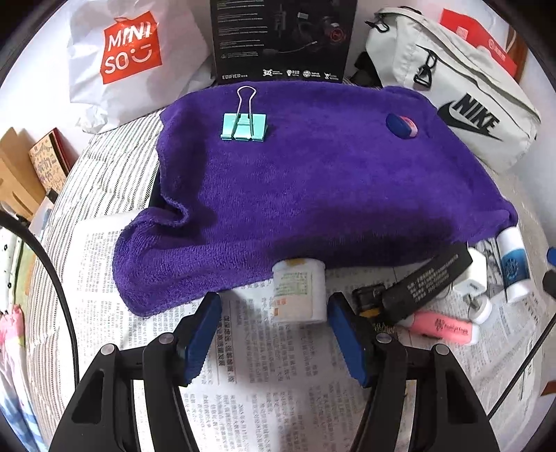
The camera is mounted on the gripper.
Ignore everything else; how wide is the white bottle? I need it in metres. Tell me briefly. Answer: About 0.025m across.
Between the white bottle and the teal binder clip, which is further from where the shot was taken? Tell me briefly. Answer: The farther one is the teal binder clip.
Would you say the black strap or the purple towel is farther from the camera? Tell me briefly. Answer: It would be the purple towel.
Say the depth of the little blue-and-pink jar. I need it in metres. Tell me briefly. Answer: Close to 0.192m.
